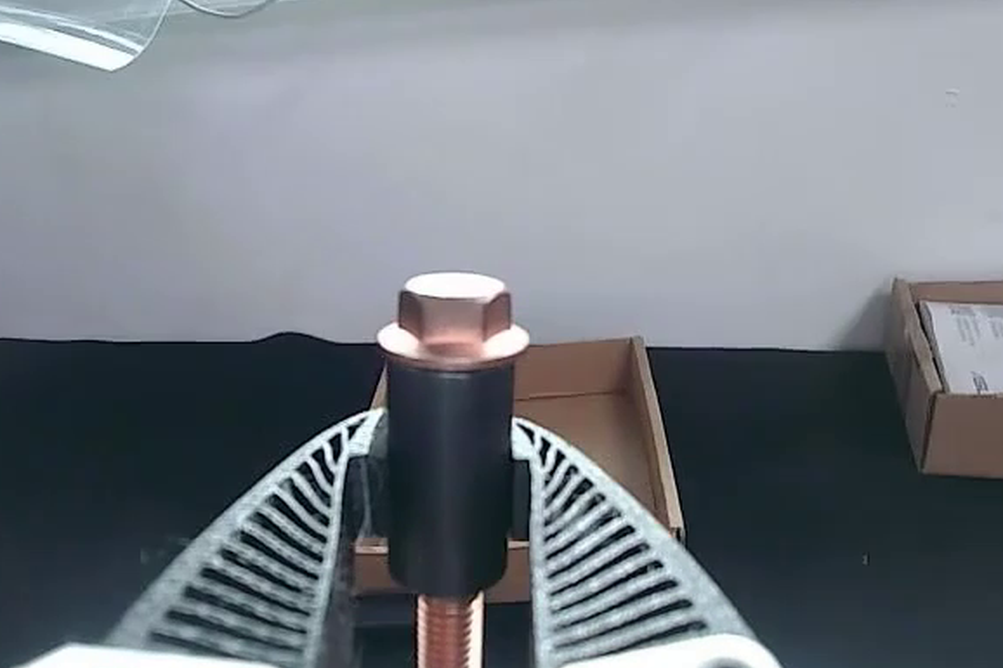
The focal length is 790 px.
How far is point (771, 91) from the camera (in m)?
0.416
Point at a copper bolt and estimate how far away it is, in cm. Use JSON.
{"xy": [448, 623], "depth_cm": 13.1}
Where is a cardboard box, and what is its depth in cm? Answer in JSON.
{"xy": [583, 389], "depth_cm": 48.4}
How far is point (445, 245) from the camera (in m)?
0.521
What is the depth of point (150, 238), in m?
0.580
